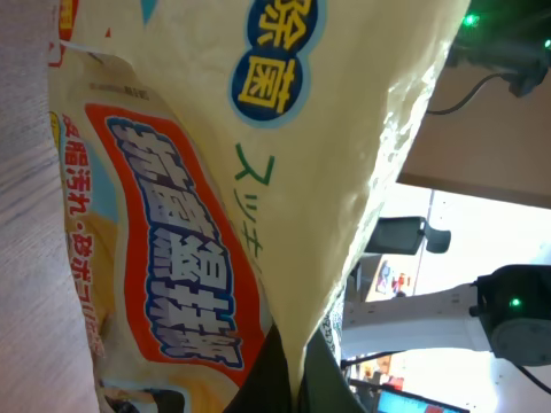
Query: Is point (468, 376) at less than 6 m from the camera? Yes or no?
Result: Yes.
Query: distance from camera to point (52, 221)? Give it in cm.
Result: Around 28.2 cm.
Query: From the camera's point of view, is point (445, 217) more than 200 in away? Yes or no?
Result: No.
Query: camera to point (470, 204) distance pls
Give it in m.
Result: Around 2.498 m.
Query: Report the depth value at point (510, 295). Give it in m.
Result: Around 0.369 m.
